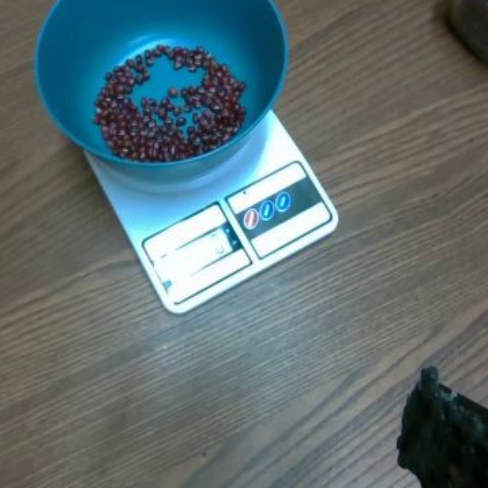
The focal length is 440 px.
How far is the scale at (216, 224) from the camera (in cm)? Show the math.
Actual size ≈ 15.2 cm
Edges: (127, 237), (297, 149)
Size in pixels = sqrt((297 - 127)^2 + (237 - 149)^2) = 191 px
Distance from the camera = focal length * actual size / size in pixels = 440 * 15.2 / 191 = 35.0 cm
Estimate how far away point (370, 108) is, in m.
0.391
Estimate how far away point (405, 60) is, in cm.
40.4
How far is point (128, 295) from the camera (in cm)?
35.2
